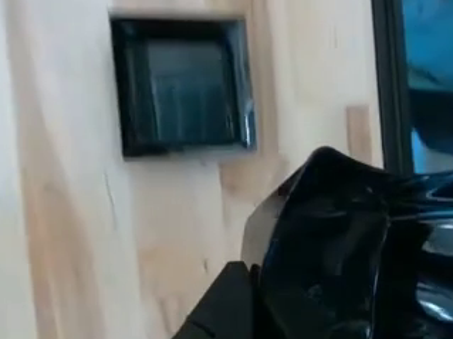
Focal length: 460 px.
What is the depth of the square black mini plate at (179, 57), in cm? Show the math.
Physical size ≈ 5.9 cm
Edges: (178, 19), (189, 151)
Size in the image = √((189 − 178)² + (151 − 19)²) = 132 px
Distance from the camera = focal length × physical size / size in the image = 460 × 5.9 / 132 = 20.6 cm
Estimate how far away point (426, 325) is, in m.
0.138
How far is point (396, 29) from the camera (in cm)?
25.4
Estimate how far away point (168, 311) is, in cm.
21.8
